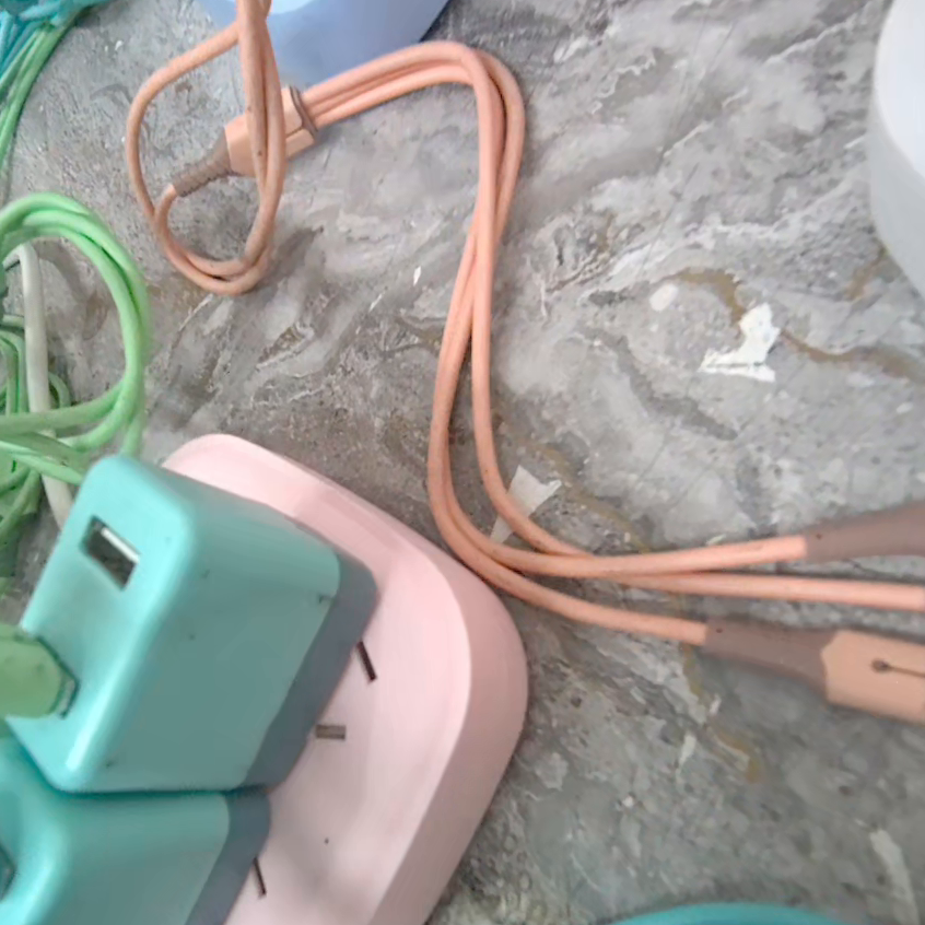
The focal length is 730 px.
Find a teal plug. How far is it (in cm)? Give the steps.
Position in the image: (201, 610)
Edges: (116, 792), (248, 501)
Apparent size = √((248 − 116)² + (792 − 501)²) = 320 px
Physical size ≈ 4.1 cm
Depth = focal length × physical size / apparent size = 730 × 4.1 / 320 = 9.4 cm
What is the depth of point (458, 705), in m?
0.11
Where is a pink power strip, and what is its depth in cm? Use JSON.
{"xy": [384, 796], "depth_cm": 11.9}
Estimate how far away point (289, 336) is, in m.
0.19
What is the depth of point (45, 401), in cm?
23.8
